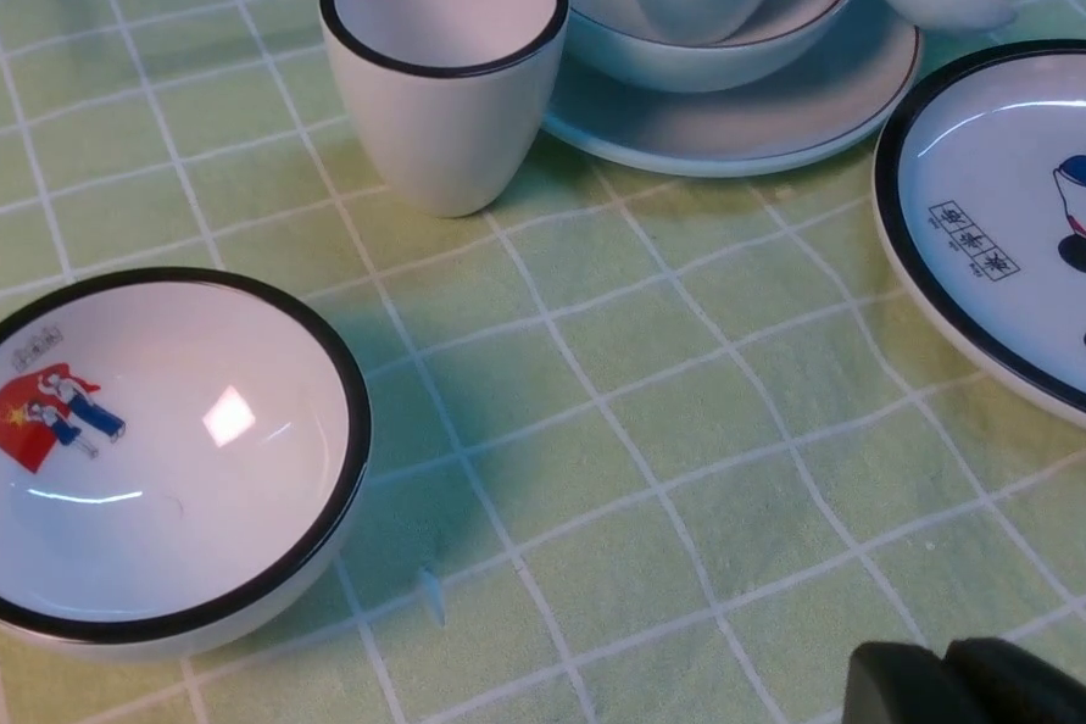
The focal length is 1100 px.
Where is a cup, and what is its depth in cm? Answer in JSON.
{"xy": [480, 88], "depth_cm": 32.3}
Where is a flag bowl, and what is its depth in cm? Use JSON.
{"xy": [139, 457], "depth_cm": 31.8}
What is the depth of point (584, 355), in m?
0.357
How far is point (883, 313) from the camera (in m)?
0.368
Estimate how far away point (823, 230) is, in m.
0.386
